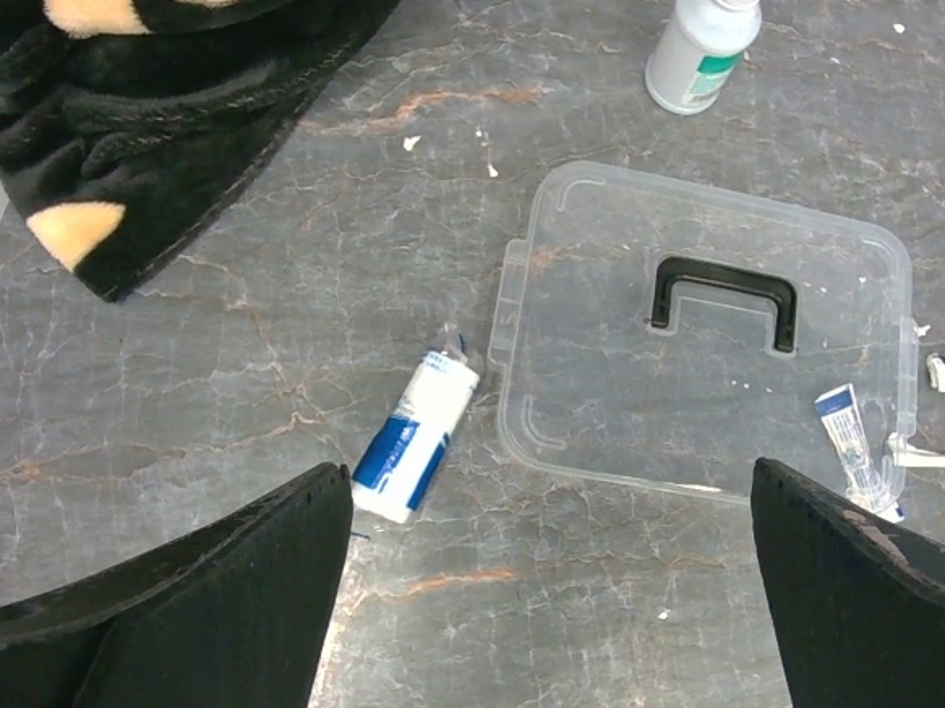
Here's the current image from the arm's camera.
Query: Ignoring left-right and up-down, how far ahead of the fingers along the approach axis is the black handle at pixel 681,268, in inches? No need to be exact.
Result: I'd say 8in.
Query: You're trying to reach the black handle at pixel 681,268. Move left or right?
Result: It's right for the black handle at pixel 681,268.
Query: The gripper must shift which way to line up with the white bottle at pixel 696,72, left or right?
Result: Right!
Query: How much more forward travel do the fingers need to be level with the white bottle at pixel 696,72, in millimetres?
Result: Roughly 292mm ahead of the tips.
